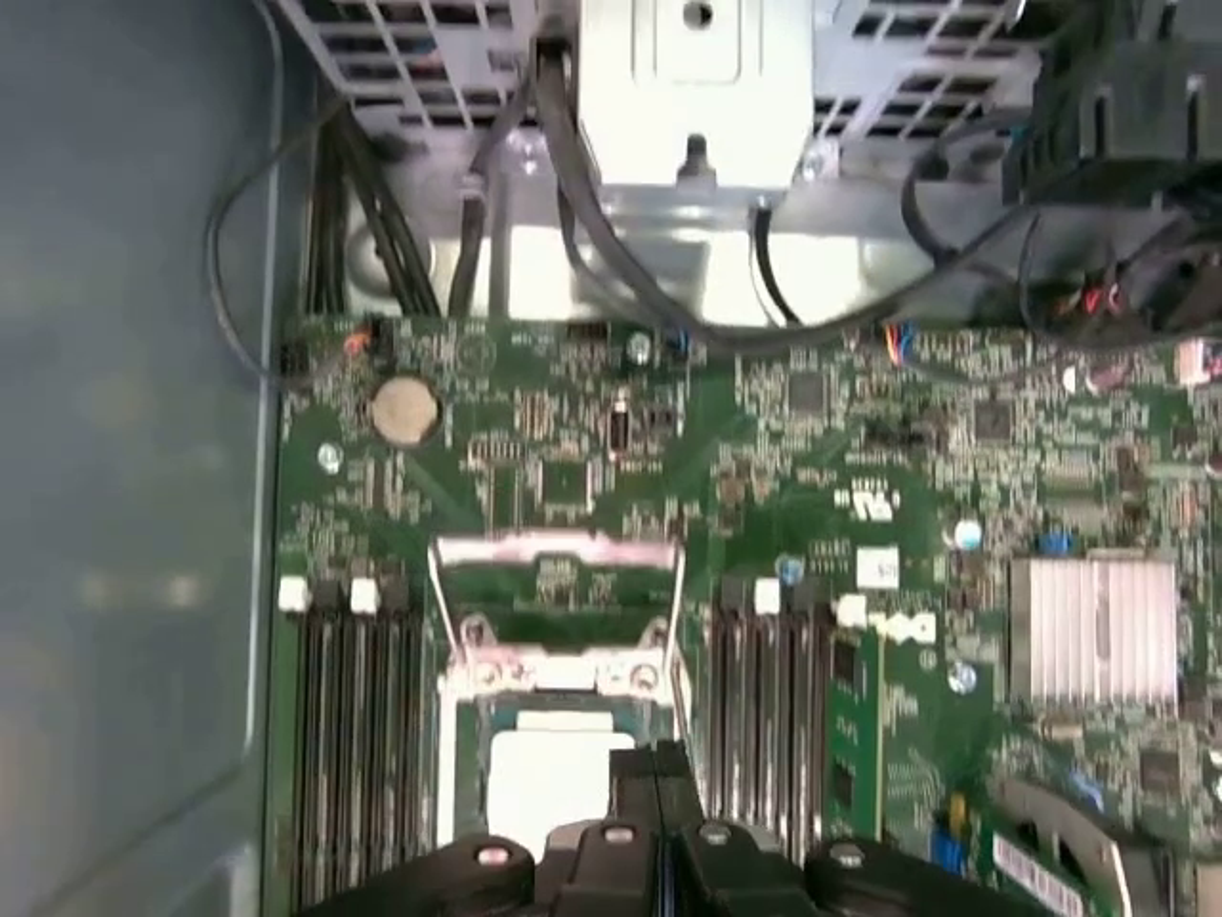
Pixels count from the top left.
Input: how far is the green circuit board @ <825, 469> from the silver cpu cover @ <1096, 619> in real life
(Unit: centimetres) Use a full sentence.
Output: The Euclidean distance from the silver cpu cover @ <1096, 619> to the green circuit board @ <825, 469> measures 9.1 centimetres.
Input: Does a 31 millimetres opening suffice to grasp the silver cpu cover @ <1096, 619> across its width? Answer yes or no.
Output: no
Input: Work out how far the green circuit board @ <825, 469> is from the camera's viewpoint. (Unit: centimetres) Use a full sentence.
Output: The green circuit board @ <825, 469> appears at a camera distance of 23.3 centimetres.
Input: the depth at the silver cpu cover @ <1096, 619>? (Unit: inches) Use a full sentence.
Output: From the viewpoint of this photo, the silver cpu cover @ <1096, 619> is 8.8 inches away.
